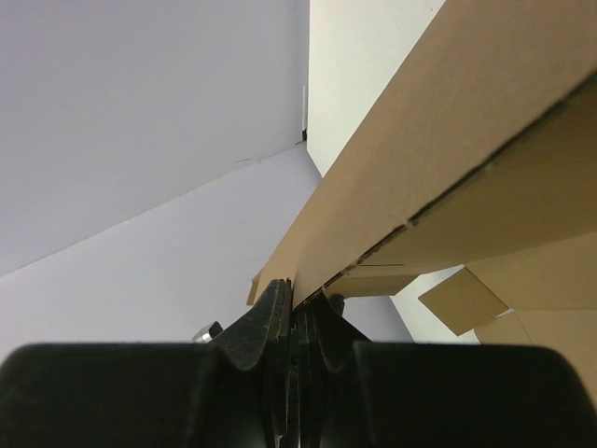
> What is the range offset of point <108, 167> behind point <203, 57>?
about 11.6 cm
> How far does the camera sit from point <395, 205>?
about 7.9 cm
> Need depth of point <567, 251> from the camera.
about 26.2 cm
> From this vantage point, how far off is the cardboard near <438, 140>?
about 7.1 cm
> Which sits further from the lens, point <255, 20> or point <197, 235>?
point <197, 235>
